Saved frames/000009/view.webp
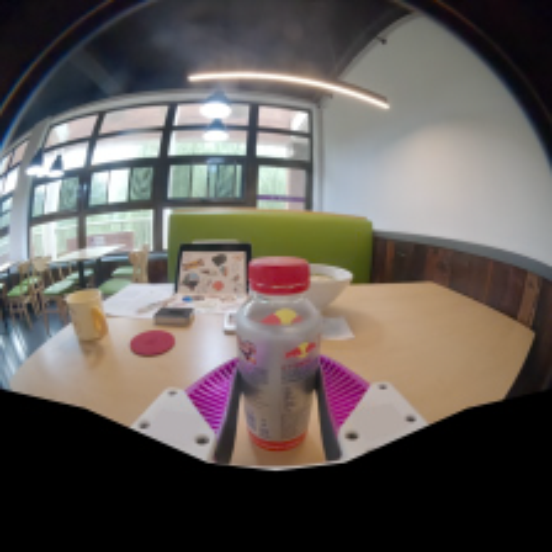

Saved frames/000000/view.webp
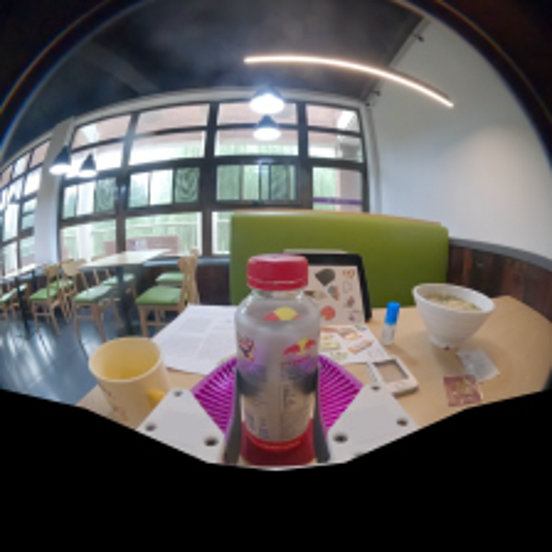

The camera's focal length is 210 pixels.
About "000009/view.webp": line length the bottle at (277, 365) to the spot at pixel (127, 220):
341.8 centimetres
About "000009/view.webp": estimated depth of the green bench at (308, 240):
131.4 centimetres
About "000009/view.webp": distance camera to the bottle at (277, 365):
10.2 centimetres
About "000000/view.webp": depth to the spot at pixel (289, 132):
258.2 centimetres
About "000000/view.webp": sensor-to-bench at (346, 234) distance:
106.2 centimetres
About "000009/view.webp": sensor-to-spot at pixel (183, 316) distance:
42.2 centimetres
